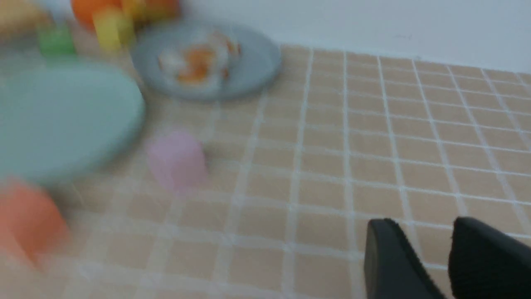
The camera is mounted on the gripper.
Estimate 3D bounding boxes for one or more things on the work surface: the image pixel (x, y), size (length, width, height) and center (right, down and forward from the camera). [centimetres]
- pink block: [176, 160], [3.8, 3.1, 3.8], [-7.6, 1.3, 32.8] cm

